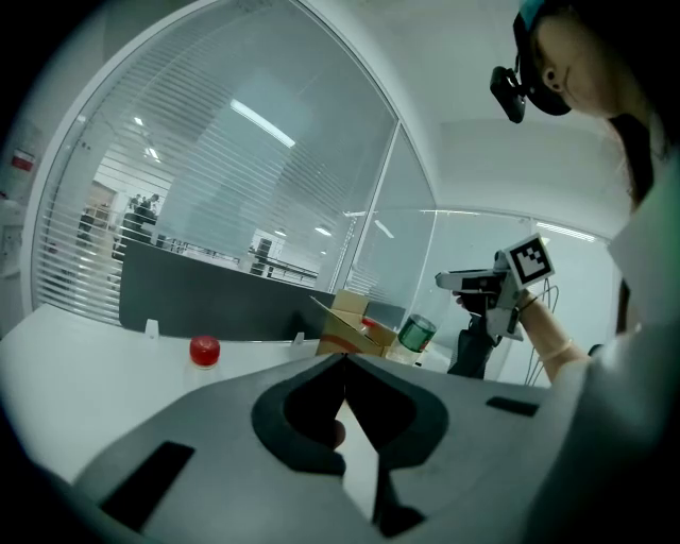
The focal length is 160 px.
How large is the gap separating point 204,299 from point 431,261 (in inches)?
79.50

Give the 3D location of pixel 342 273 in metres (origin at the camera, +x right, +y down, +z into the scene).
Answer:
(0.001, -0.003, 0.868)

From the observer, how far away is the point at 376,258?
104.2 cm

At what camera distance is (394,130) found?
0.898 metres

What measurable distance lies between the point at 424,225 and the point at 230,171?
1.734m

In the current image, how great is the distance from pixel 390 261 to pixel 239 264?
3.290ft

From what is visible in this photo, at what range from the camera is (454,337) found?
1.436 m

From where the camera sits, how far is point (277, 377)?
0.222 feet

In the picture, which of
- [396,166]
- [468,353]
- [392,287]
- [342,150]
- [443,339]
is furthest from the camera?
[443,339]

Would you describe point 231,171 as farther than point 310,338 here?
No

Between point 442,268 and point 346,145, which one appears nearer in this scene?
point 346,145

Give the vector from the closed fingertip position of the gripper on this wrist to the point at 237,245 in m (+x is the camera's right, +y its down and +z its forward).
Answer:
(-0.372, -0.151, 0.383)

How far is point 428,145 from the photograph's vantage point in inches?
51.88

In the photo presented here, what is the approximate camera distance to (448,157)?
65.95 inches

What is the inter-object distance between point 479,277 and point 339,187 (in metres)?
0.714

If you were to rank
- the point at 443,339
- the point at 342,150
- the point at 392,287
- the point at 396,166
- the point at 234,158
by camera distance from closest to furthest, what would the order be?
the point at 234,158
the point at 342,150
the point at 396,166
the point at 392,287
the point at 443,339

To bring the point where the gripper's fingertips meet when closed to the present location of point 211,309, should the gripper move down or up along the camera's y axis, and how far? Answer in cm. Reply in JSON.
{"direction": "down", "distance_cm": 5.6}

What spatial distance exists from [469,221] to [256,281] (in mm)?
2171

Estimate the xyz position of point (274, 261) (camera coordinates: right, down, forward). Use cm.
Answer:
(-26.9, -4.9, 60.6)

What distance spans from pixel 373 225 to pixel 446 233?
1.322 m

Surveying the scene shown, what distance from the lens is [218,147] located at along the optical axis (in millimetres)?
350

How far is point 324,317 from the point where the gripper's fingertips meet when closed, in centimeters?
68.6

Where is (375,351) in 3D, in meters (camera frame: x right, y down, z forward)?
(0.085, 0.199, 0.384)

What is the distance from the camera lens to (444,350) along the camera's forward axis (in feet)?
4.434

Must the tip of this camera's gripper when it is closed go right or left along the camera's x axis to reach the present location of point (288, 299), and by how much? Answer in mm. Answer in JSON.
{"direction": "left", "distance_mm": 219}

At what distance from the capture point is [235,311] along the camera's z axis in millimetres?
463

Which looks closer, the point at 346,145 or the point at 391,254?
the point at 346,145
